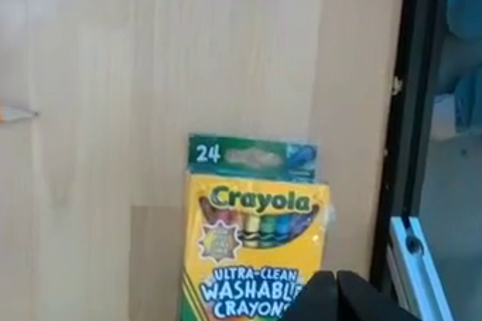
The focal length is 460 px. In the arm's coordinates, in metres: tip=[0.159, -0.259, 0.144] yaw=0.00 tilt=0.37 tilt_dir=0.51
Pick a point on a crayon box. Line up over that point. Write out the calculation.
Crayon box: at (257, 218)
Going straight down, the gripper lands at: (229, 214)
Error right in the image ≈ 0.014 m
Error up in the image ≈ -0.003 m
Image right, in the arm's axes = (cos(yaw), sin(yaw)) = (cos(0.00), sin(0.00)) = (1.000, 0.000)
Image up, in the arm's axes = (-sin(yaw), cos(yaw)) = (0.000, 1.000)
Move = error right * image right + error up * image up = 0.014 * (1.000, 0.000) + (-0.003) * (0.000, 1.000) = (0.014, -0.003) m
Target = tip + move = (0.159, -0.259) + (0.014, -0.003) = (0.173, -0.262) m
Distance to move = sqrt(0.014^2 + (-0.003)^2) = 0.014 m
Already lined up (within 0.02 m)? 0.014 < 0.02, so yes
